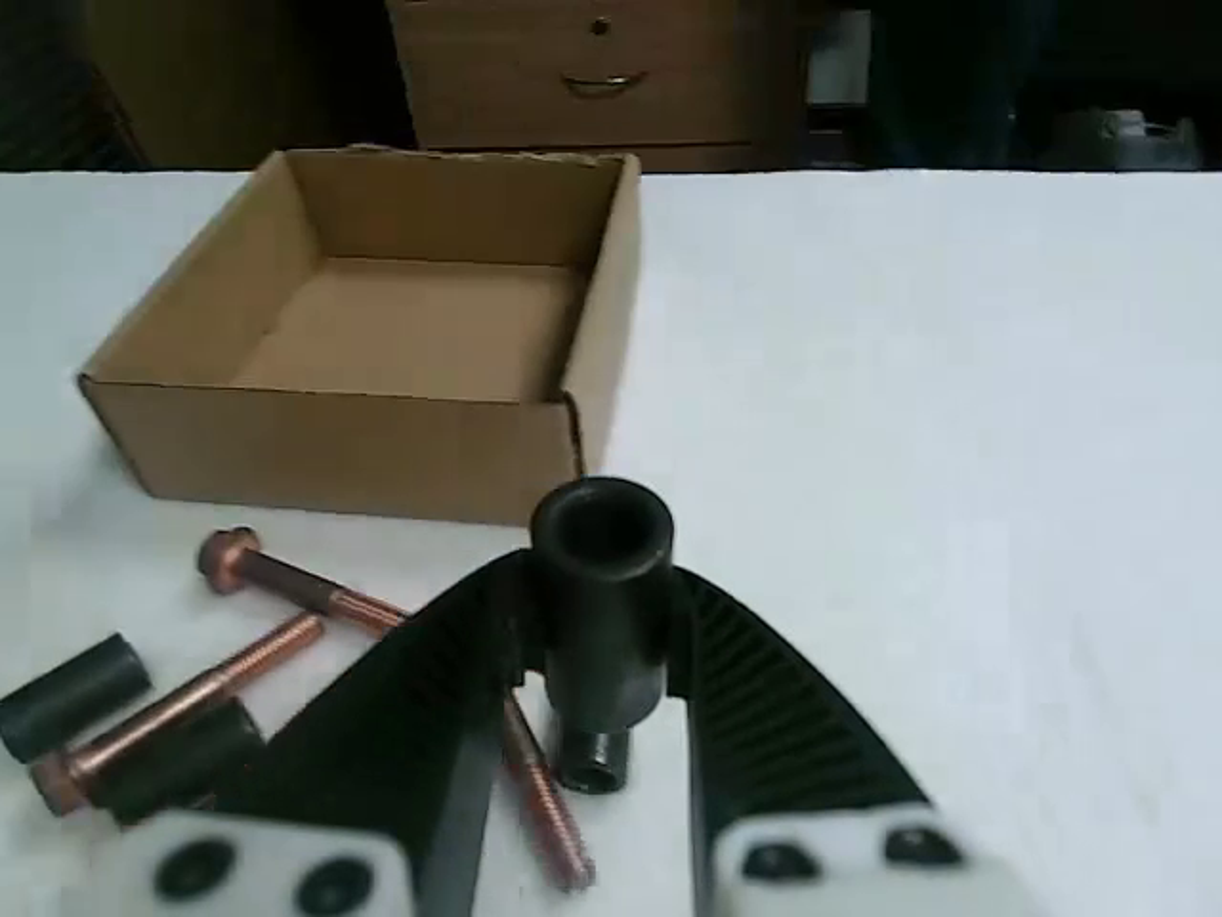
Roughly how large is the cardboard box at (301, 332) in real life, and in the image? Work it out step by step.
Physical size ≈ 16.8 cm
Edges: (118, 327), (624, 341)
Size in pixels = sqrt((624 - 118)^2 + (341 - 327)^2) = 506 px
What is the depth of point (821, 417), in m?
0.307
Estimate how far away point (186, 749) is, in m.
0.209
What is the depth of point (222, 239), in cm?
32.9
